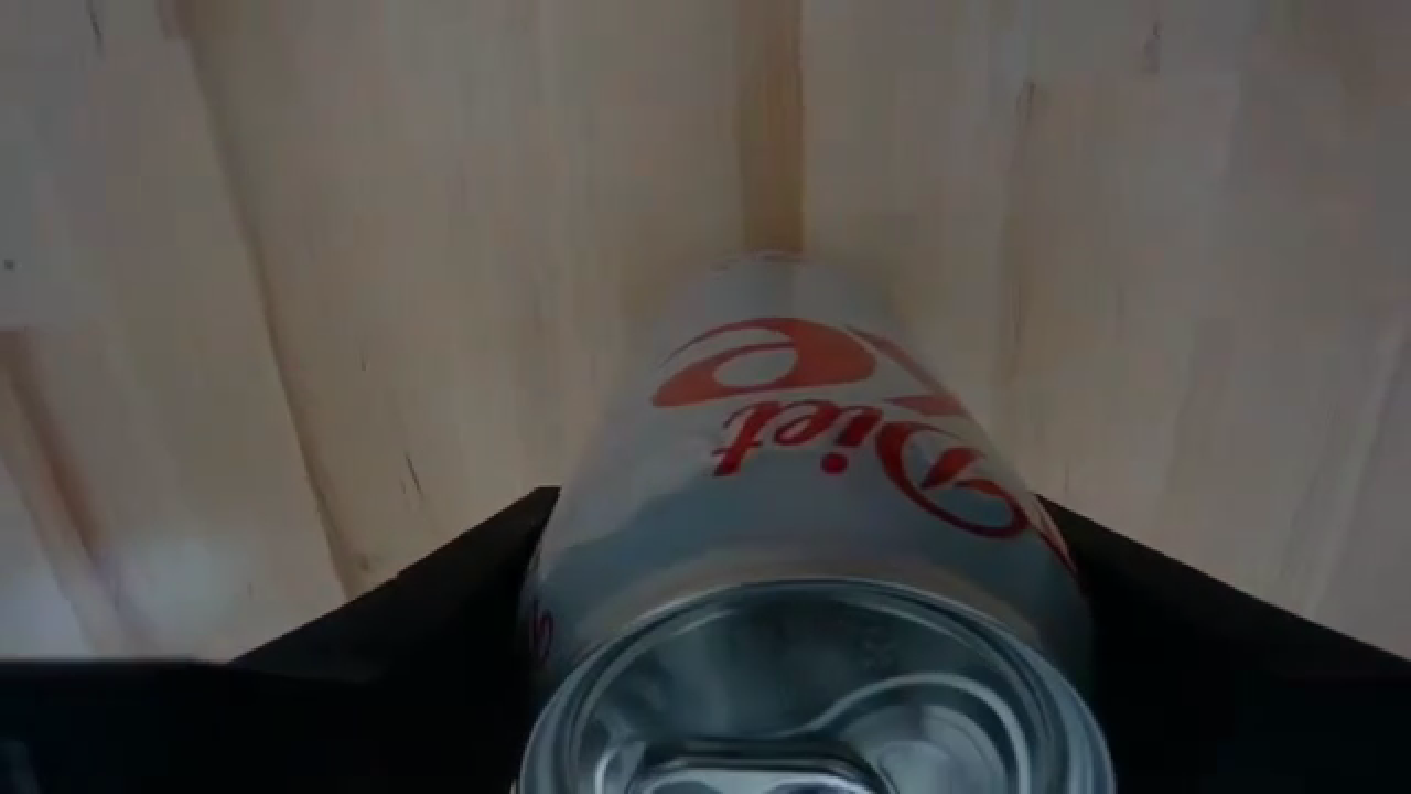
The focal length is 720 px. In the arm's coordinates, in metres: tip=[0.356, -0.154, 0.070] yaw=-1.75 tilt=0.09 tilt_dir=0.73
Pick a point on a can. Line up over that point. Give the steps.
Can: pixel (816, 466)
Spot straight below the gripper: (776, 527)
Offset right in the picture ~ 0.003 m
Offset up in the picture ~ 0.026 m
Picture right, in the arm's axes = (cos(yaw), sin(yaw)) = (cos(-1.75), sin(-1.75)) = (-0.178, -0.984)
Picture up, in the arm's axes = (-sin(yaw), cos(yaw)) = (0.984, -0.178)
Move = offset right * picture right + offset up * picture up = 0.003 * (-0.178, -0.984) + 0.026 * (0.984, -0.178) = (0.025, -0.008) m
Target = tip + move = (0.356, -0.154) + (0.025, -0.008) = (0.381, -0.162) m
Length of the move = sqrt(0.025**2 + (-0.008)**2) = 0.026 m
Already lined up (within 0.02 m)? 0.026 >= 0.02, so no
